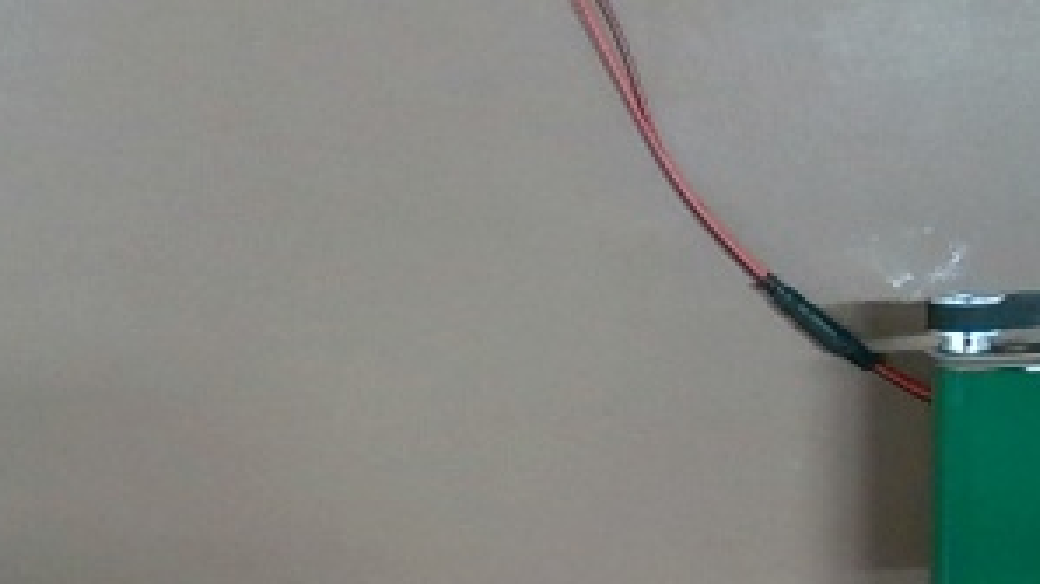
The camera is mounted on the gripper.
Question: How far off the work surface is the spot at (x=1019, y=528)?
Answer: about 7.0 centimetres

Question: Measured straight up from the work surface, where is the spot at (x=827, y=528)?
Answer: about 0.0 centimetres

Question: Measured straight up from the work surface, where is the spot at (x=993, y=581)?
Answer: about 7.0 centimetres

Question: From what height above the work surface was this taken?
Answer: about 57.4 centimetres

